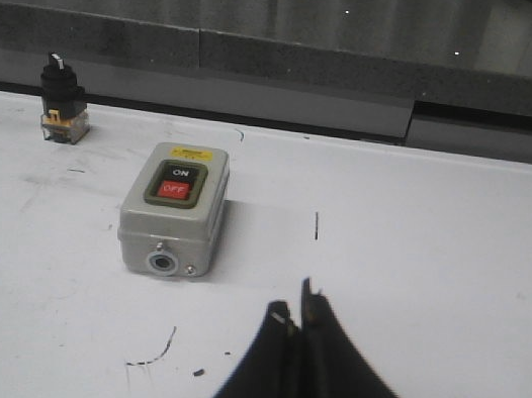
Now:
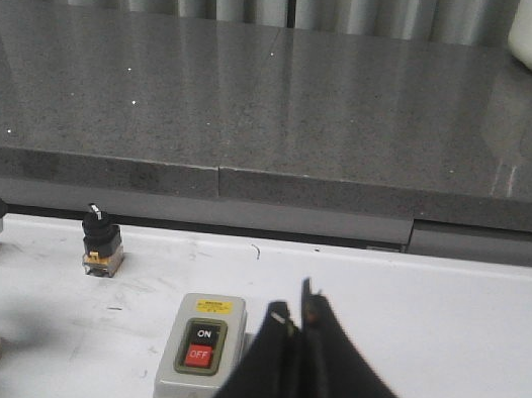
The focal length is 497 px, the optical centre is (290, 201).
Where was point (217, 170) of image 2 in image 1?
[199, 32]
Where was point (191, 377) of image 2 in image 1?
[164, 208]
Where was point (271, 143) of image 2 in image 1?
[259, 19]
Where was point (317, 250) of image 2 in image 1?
[306, 137]
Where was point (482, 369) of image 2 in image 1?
[489, 243]
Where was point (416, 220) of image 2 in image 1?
[416, 105]
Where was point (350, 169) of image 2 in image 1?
[347, 43]
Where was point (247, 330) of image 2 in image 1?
[228, 198]
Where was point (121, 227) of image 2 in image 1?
[88, 105]
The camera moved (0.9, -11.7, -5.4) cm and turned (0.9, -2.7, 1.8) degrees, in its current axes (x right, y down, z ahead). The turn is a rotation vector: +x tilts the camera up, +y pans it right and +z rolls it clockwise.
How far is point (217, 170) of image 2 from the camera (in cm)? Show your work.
Same point in image 1: (199, 32)
Lens distortion: small
Corrected for the turn = (199, 32) rotated by (-0.9, 2.7, -1.8) degrees = (218, 44)
Parallax in y = 44 - 170 = -126 px
Pixels from centre = 44 - 201 = -157 px
Depth = (focal length · move down - pixels from centre · move ahead) / parallax = (497 · (-11.7) - (-157) · (-5.4)) / (-126) = (-5814.9 - 847.8) / (-126) = -6662.7 / (-126) = 52.9 cm
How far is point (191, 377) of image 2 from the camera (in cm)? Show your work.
Same point in image 1: (164, 208)
Lens distortion: small
Corrected for the turn = (164, 208) rotated by (-0.9, 2.7, -1.8) degrees = (189, 219)
Parallax in y = 219 - 377 = -158 px
Pixels from centre = 219 - 201 = 18 px
Depth = (focal length · move down - pixels from centre · move ahead) / parallax = (497 · (-11.7) - 18 · (-5.4)) / (-158) = (-5814.9 - (-97.2)) / (-158) = -5717.7 / (-158) = 36.2 cm
